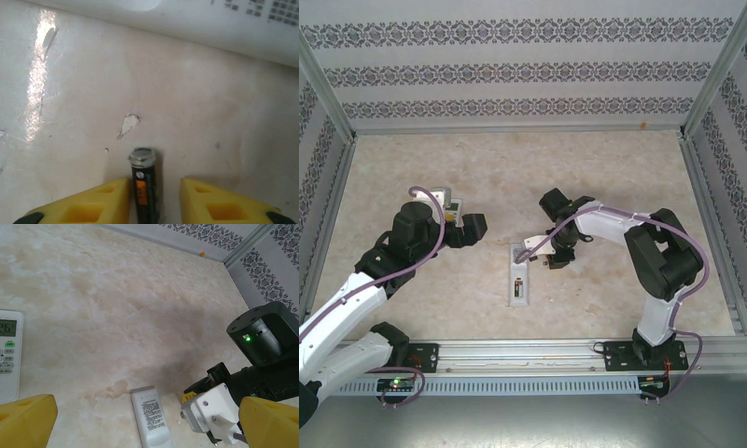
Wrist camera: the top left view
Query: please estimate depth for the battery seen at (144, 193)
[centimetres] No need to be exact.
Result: Approximately 9 centimetres.
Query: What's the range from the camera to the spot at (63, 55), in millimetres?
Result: It's about 83 millimetres away.
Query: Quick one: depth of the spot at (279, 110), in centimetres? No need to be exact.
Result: About 9 centimetres from the camera.
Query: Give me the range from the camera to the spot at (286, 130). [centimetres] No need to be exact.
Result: Depth: 9 centimetres.
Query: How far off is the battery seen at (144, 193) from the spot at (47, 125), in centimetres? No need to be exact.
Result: About 5 centimetres.
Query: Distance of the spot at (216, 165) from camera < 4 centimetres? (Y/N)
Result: N
